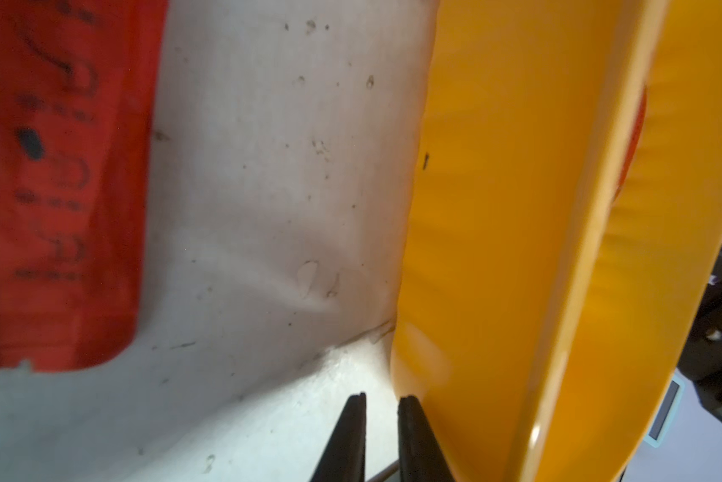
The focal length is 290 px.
Check: the red pouch located at (73, 53) lies to the left of the end effector? (yes/no)
Yes

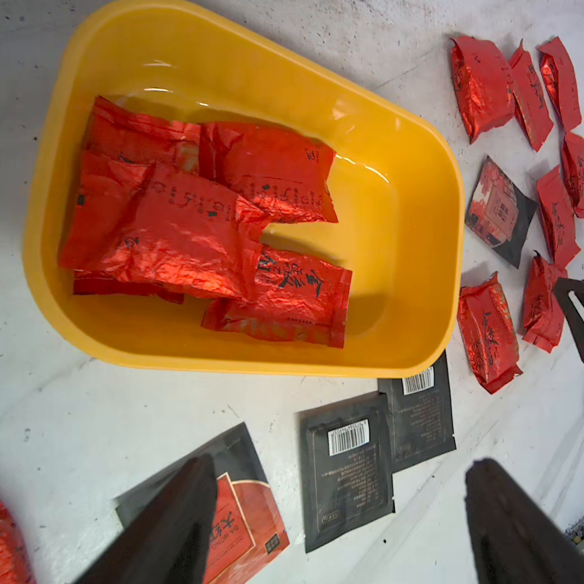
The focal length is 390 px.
Check: the yellow box located at (178, 63) lies to the left of the end effector? (yes/no)
Yes

